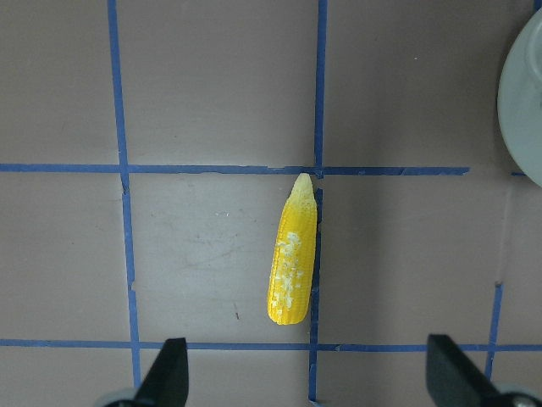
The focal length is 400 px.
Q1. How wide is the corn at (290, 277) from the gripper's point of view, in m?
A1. 0.045 meters

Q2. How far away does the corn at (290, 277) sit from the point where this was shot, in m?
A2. 0.441 meters

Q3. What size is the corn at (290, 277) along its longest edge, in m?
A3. 0.173 meters

